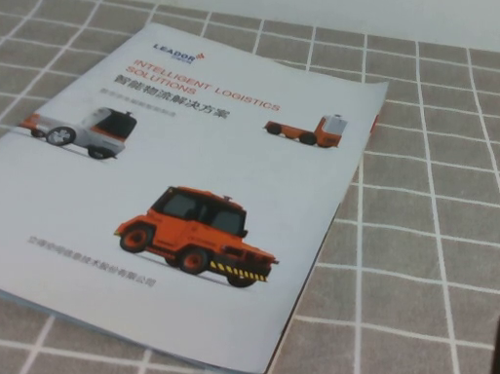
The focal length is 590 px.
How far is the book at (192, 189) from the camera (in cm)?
38.3
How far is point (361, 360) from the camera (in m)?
0.289
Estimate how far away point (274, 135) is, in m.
0.422
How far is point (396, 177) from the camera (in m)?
0.409
